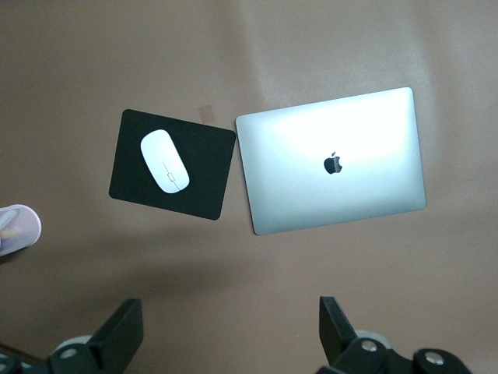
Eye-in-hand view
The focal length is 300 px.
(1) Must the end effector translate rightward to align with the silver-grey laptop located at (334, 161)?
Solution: Yes.
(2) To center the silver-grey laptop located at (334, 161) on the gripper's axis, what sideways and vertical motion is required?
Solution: Right by 15.4 cm and up by 8.0 cm.
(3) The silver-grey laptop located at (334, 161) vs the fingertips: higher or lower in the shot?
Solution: Higher.
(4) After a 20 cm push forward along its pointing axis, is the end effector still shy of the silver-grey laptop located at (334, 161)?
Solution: Yes.
